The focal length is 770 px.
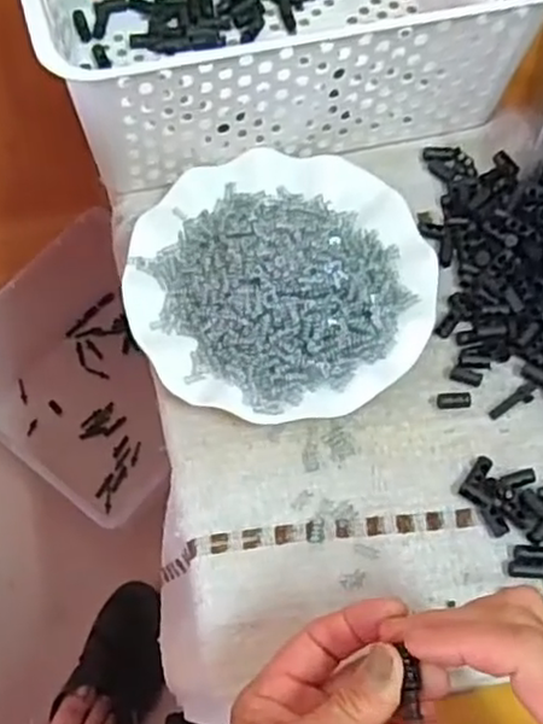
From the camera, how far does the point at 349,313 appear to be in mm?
455

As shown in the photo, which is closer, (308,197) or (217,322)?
(217,322)

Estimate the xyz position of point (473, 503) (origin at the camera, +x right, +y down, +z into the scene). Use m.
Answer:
(0.113, 0.081, 0.435)

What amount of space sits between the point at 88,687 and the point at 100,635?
0.056m

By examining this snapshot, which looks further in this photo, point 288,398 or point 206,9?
point 206,9

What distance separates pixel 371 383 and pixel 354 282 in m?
0.058

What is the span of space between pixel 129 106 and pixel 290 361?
0.558 ft

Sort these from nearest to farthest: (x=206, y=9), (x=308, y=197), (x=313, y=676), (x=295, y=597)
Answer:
(x=313, y=676), (x=295, y=597), (x=308, y=197), (x=206, y=9)

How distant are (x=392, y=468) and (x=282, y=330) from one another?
10.2cm

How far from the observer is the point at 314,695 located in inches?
12.86

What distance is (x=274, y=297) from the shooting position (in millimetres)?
446

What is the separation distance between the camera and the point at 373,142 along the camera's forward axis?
0.540m

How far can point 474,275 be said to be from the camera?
1.625 feet

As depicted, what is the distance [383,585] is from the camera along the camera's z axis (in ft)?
1.349

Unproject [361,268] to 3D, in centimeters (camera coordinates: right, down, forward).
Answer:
(5.2, -5.3, 46.6)

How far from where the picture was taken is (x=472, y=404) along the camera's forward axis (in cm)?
46.5

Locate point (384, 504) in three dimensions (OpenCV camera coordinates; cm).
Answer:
(6.4, 8.2, 43.5)

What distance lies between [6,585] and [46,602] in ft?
0.175

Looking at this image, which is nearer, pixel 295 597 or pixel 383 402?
pixel 295 597

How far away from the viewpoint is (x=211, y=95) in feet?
1.499

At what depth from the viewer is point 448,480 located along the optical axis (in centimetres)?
44.3

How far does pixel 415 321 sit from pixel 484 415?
6.9 cm

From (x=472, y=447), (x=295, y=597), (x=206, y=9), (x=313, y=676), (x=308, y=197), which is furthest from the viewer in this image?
(x=206, y=9)
